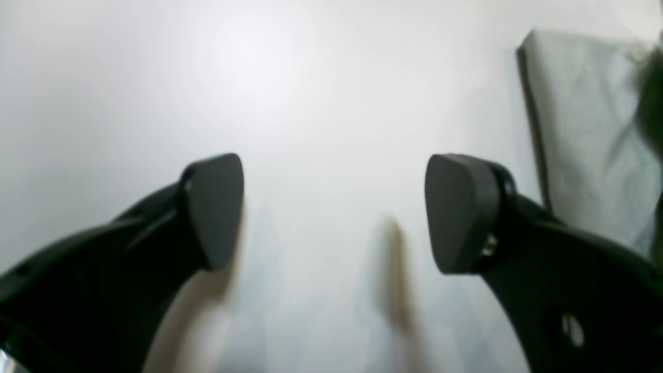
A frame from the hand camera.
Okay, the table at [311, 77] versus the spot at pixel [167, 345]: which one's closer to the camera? spot at pixel [167, 345]
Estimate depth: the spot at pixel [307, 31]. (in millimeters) 140
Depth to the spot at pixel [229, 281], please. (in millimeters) 123
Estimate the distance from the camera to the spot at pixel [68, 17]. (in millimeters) 112
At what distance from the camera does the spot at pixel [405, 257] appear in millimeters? 146
